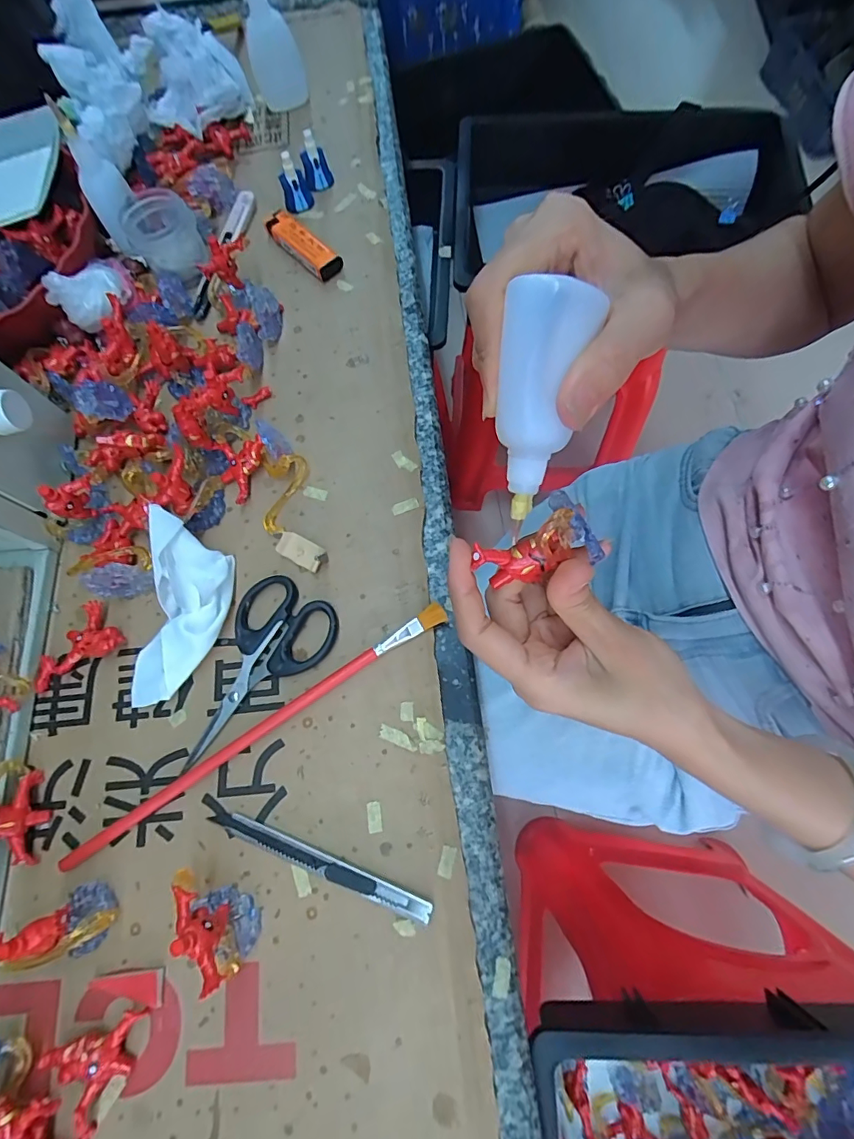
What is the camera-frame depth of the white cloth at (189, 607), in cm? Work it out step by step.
Edge pixels: (157, 505), (139, 709)
True size parallel to the image plane ≈ 12.9 cm
Size in the image = √((157 - 139)² + (709 - 505)²) = 205 px
Focal length ≈ 480 px
Depth = focal length × true size / size in the image = 480 × 12.9 / 205 = 30.2 cm
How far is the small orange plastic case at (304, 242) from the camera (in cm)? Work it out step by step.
Edge pixels: (270, 217), (337, 275)
True size parallel to the image plane ≈ 7.3 cm
Size in the image = √((337 - 270)² + (275 - 217)²) = 89 px
Depth = focal length × true size / size in the image = 480 × 7.3 / 89 = 39.4 cm
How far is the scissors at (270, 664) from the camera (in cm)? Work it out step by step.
Edge pixels: (188, 758), (338, 634)
True size parallel to the image plane ≈ 12.0 cm
Size in the image = √((338 - 188)² + (758 - 634)²) = 195 px
Depth = focal length × true size / size in the image = 480 × 12.0 / 195 = 29.5 cm
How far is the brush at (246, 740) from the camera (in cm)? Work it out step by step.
Edge pixels: (58, 867), (443, 608)
True size parallel to the image plane ≈ 27.3 cm
Size in the image = √((443 - 58)² + (867 - 608)²) = 464 px
Depth = focal length × true size / size in the image = 480 × 27.3 / 464 = 28.2 cm
